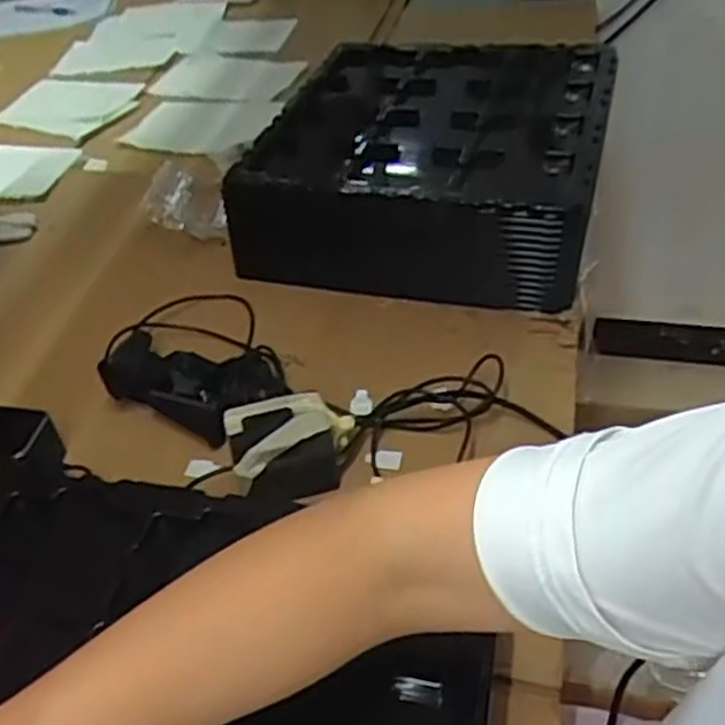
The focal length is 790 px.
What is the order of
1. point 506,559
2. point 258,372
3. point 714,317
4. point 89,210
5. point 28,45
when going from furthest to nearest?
point 714,317 → point 28,45 → point 89,210 → point 258,372 → point 506,559

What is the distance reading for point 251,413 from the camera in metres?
0.601

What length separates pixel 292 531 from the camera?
0.348 m

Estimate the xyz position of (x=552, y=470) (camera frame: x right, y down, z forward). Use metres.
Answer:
(0.073, 0.042, 0.309)

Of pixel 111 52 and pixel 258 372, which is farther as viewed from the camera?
pixel 111 52

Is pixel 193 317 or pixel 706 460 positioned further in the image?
pixel 193 317

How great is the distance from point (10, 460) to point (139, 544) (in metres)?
0.180

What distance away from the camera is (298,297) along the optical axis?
0.802 meters

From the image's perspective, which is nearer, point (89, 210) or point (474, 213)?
point (474, 213)

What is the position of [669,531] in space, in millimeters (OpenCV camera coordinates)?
(103, 57, 269)

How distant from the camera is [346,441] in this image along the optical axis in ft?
2.077

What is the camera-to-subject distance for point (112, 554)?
0.480 m

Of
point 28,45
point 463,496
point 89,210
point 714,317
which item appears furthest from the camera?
point 714,317

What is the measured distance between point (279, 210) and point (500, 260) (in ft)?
0.721

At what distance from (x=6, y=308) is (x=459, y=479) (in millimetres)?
744

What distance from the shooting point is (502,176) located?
0.767 meters

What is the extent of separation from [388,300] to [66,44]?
0.957 meters

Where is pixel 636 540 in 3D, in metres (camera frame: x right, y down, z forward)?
(0.094, 0.061, 0.274)

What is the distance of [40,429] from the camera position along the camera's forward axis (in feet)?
2.031

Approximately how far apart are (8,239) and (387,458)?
1.822 ft

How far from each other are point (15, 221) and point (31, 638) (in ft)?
1.978

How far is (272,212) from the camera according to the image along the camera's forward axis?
78.7cm

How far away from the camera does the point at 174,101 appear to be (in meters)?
1.192
